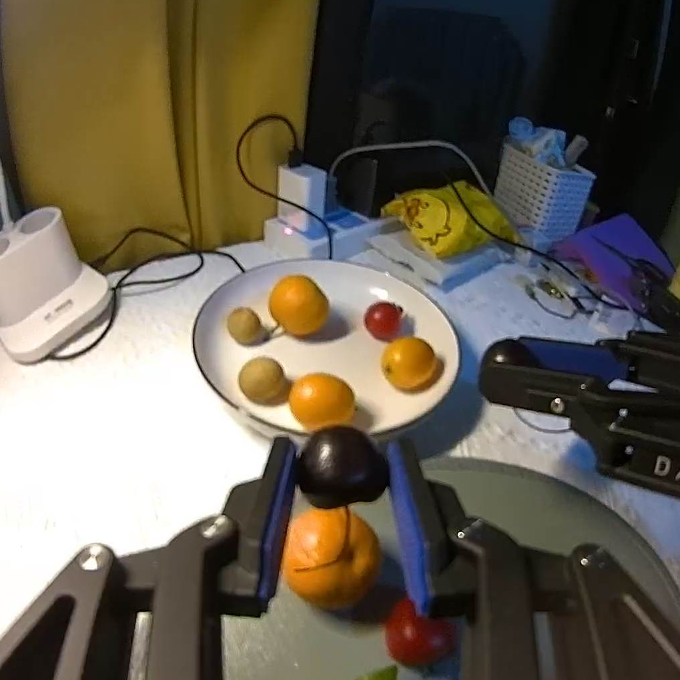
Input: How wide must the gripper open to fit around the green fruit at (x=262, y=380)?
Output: Approximately 3 cm
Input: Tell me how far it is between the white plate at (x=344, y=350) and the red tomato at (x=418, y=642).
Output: Approximately 20 cm
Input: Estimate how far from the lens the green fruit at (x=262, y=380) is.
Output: Approximately 23 cm
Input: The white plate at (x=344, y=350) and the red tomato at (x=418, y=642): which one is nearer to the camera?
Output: The red tomato
